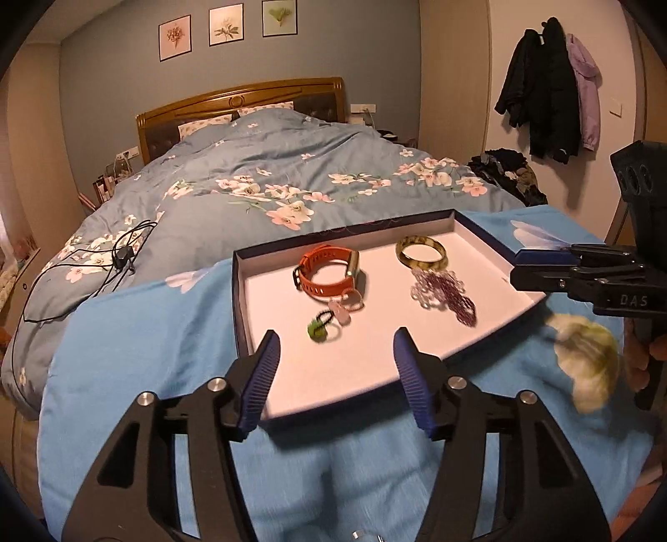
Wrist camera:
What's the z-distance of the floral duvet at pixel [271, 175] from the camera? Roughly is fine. 827 mm
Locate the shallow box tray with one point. [479, 233]
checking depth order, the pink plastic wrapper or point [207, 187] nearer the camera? no pink plastic wrapper in view
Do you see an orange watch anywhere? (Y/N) Y
